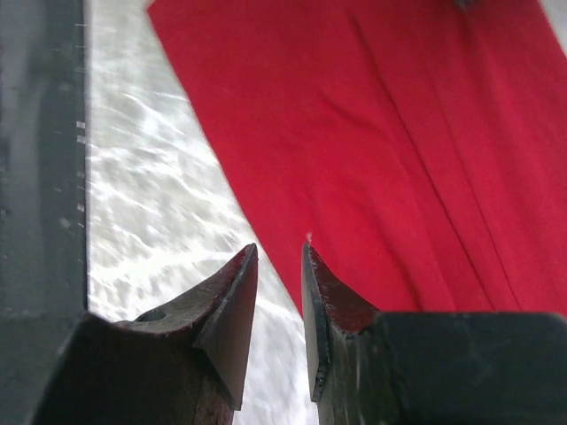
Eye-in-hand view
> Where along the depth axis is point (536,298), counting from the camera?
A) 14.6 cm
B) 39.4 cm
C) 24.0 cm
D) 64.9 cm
C
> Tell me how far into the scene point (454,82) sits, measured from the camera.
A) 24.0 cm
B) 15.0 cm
A
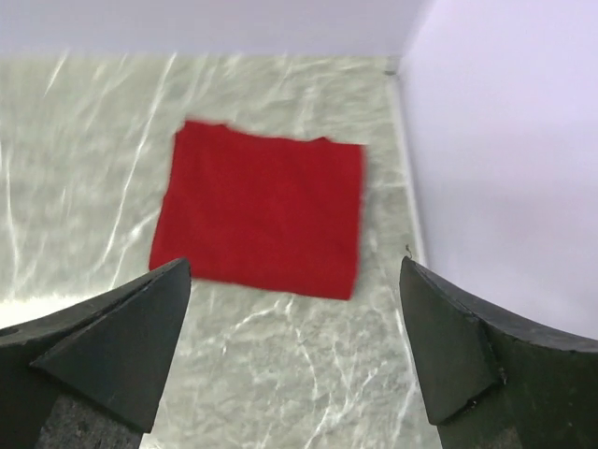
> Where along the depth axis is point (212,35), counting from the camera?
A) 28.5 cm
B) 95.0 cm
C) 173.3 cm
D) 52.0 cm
D
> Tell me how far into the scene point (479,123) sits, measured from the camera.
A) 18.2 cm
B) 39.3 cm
B
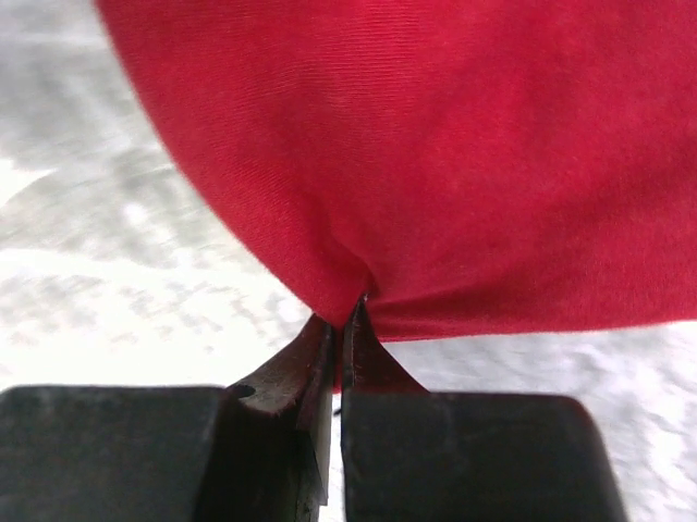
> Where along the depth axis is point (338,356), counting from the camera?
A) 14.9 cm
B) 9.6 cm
B
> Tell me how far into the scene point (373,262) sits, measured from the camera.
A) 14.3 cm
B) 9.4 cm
A
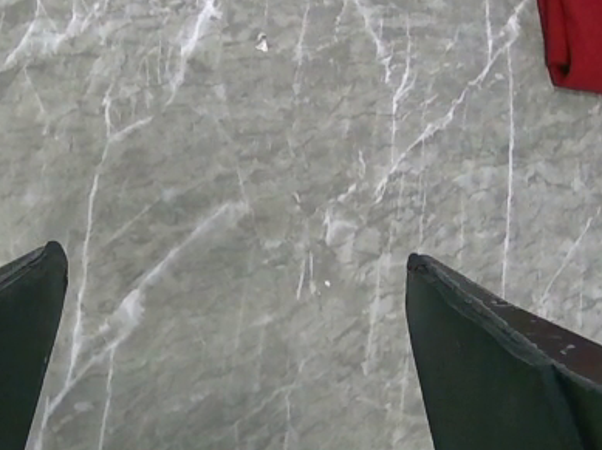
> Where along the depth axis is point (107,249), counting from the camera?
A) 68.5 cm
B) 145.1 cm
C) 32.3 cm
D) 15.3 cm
C
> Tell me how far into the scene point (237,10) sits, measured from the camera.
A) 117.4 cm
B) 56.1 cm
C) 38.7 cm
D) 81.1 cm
C
